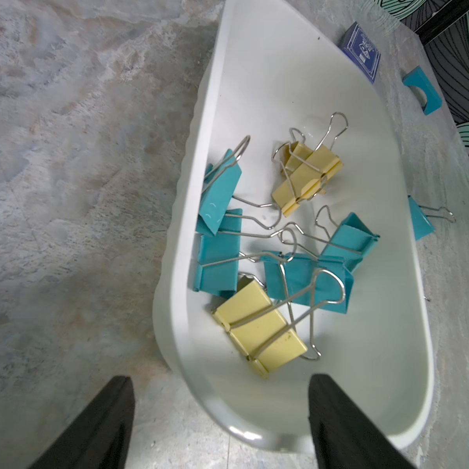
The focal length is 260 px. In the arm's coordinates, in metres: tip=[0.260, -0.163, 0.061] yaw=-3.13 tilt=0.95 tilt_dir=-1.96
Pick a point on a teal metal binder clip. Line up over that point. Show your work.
Teal metal binder clip: at (221, 174)
Where the gripper would land: (171, 376)
Gap right in the image ≈ 0.015 m
Gap up in the image ≈ 0.106 m
Image right, in the arm's axes = (cos(yaw), sin(yaw)) = (cos(-3.13), sin(-3.13)) = (-1.000, -0.012)
Image up, in the arm's axes = (-sin(yaw), cos(yaw)) = (0.012, -1.000)
Move = gap right × image right + gap up × image up = 0.015 × (-1.000, -0.012) + 0.106 × (0.012, -1.000) = (-0.014, -0.106) m
Goal = tip + move = (0.260, -0.163) + (-0.014, -0.106) = (0.246, -0.269) m
Length of the move = √((-0.014)² + (-0.106)²) = 0.107 m
Lined up already (within 0.02 m)? 0.107 ≥ 0.02, so no
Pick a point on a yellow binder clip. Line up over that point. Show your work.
Yellow binder clip: at (307, 167)
Where the gripper would land: (171, 376)
Gap right in the image ≈ 0.089 m
Gap up in the image ≈ 0.134 m
Image right, in the arm's axes = (cos(yaw), sin(yaw)) = (cos(-3.13), sin(-3.13)) = (-1.000, -0.012)
Image up, in the arm's axes = (-sin(yaw), cos(yaw)) = (0.012, -1.000)
Move = gap right × image right + gap up × image up = 0.089 × (-1.000, -0.012) + 0.134 × (0.012, -1.000) = (-0.087, -0.135) m
Goal = tip + move = (0.260, -0.163) + (-0.087, -0.135) = (0.173, -0.298) m
Length of the move = √((-0.087)² + (-0.135)²) = 0.161 m
Lined up already (within 0.02 m)? 0.161 ≥ 0.02, so no
